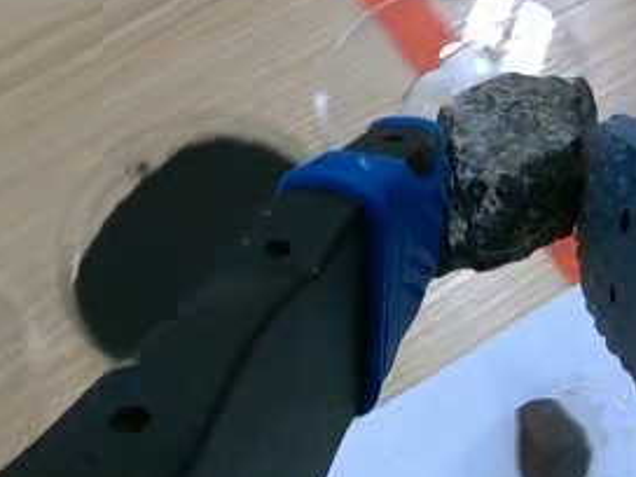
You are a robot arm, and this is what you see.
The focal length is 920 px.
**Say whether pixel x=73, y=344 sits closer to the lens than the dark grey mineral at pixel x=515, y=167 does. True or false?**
False

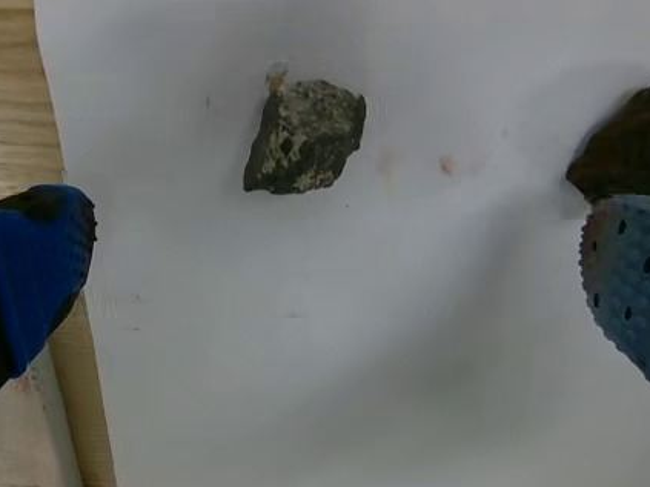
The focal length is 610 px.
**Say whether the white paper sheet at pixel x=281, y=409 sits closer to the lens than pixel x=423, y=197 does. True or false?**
False

